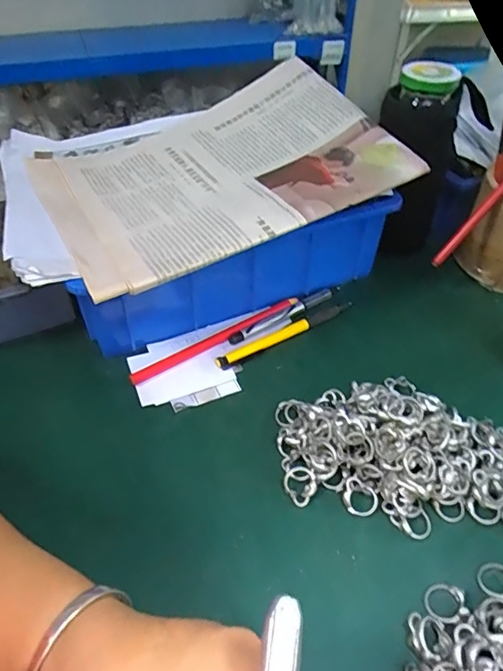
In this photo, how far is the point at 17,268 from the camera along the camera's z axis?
1.105 feet

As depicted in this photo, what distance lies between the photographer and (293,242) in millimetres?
408

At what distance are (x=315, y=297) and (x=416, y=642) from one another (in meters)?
0.280

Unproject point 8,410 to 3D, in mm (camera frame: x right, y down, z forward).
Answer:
(-189, 58, 382)

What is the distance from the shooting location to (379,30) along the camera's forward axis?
1.363ft

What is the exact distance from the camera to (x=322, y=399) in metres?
0.361

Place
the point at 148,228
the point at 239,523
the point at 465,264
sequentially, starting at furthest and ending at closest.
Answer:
the point at 465,264 > the point at 148,228 > the point at 239,523

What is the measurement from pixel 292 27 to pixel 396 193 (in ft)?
4.527

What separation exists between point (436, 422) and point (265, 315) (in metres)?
0.172

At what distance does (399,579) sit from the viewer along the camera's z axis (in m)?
0.286

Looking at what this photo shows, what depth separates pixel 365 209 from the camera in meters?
0.417

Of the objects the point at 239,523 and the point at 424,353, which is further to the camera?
the point at 424,353

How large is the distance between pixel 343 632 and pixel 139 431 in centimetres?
18.5

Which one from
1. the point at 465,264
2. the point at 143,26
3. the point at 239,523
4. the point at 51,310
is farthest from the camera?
the point at 143,26

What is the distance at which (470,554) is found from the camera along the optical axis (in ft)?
0.970

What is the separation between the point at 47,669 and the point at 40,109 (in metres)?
2.605

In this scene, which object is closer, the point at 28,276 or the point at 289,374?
the point at 28,276

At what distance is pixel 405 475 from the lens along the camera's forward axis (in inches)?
11.94

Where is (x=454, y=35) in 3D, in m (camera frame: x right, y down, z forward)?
(0.620, -0.919, 1.507)

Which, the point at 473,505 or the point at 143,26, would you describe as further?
the point at 143,26

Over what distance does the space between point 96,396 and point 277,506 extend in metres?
0.164

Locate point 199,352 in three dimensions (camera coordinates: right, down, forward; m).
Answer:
(-0.043, 0.014, 0.407)

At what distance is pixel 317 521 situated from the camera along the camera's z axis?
31.0 cm
